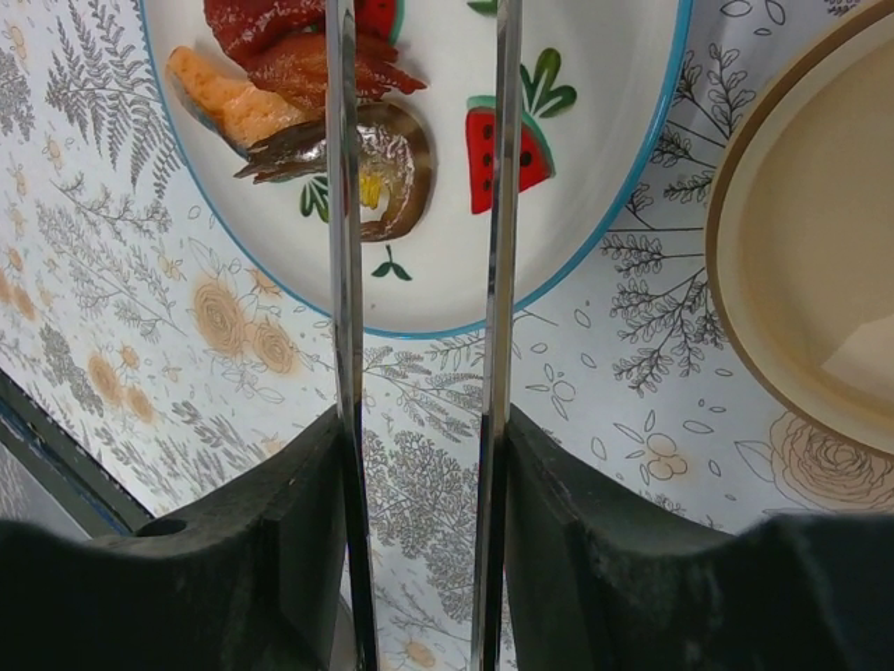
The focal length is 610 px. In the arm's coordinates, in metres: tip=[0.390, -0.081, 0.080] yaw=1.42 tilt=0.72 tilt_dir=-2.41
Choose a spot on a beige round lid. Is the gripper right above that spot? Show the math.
Beige round lid: at (891, 236)
Where the gripper would land: (552, 315)
Gap right in the picture ≈ 0.085 m
Gap up in the picture ≈ 0.042 m
Picture right, in the arm's axes = (cos(yaw), sin(yaw)) = (cos(1.42), sin(1.42)) = (0.150, 0.989)
Picture up, in the arm's axes = (-sin(yaw), cos(yaw)) = (-0.989, 0.150)
Move = gap right × picture right + gap up × picture up = 0.085 × (0.150, 0.989) + 0.042 × (-0.989, 0.150) = (-0.029, 0.090) m
New position = tip + move = (0.390, -0.081) + (-0.029, 0.090) = (0.361, 0.009) m
Length of the move = √((-0.029)² + 0.090²) = 0.095 m
Lined up (within 0.02 m)? 0.095 ≥ 0.02, so no
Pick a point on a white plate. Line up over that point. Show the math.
White plate: at (584, 84)
Where the gripper would land: (552, 315)
Gap right in the picture ≈ 0.008 m
Gap up in the picture ≈ 0.073 m
Picture right, in the arm's axes = (cos(yaw), sin(yaw)) = (cos(1.42), sin(1.42)) = (0.150, 0.989)
Picture up, in the arm's axes = (-sin(yaw), cos(yaw)) = (-0.989, 0.150)
Move = gap right × picture right + gap up × picture up = 0.008 × (0.150, 0.989) + 0.073 × (-0.989, 0.150) = (-0.071, 0.019) m
New position = tip + move = (0.390, -0.081) + (-0.071, 0.019) = (0.319, -0.062) m
Length of the move = √((-0.071)² + 0.019²) = 0.073 m
Lined up already (within 0.02 m)? 0.073 ≥ 0.02, so no
